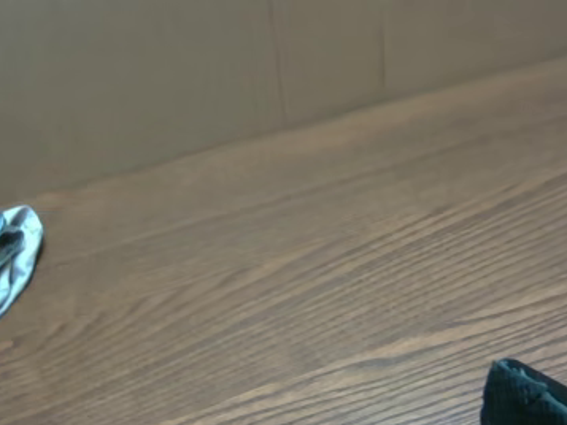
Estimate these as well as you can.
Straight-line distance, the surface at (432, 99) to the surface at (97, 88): 0.419 m.
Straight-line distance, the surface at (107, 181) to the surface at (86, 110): 0.086 m.
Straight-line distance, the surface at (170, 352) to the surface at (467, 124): 0.428 m.
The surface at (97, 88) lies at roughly 0.550 m from the camera.
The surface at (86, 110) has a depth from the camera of 0.557 m.
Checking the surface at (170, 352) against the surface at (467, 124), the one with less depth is the surface at (170, 352).
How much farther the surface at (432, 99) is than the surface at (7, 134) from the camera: 0.143 m.
